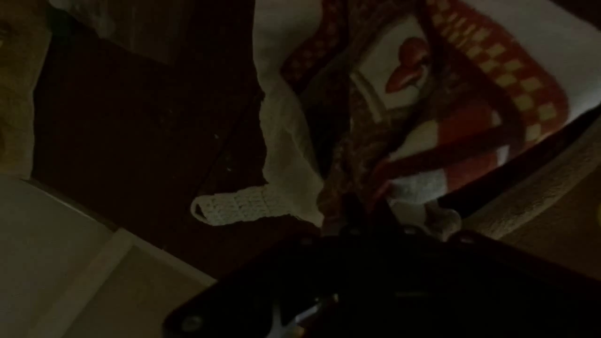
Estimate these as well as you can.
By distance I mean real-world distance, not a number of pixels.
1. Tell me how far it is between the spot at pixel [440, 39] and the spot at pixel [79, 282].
about 179.3 centimeters
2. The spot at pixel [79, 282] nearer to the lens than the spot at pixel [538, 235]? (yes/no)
no
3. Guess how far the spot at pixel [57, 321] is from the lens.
about 138.0 centimeters
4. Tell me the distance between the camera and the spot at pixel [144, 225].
about 45.6 centimeters
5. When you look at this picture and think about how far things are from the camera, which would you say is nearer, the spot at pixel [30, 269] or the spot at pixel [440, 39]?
the spot at pixel [440, 39]
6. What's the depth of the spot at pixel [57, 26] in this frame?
about 29.3 centimeters
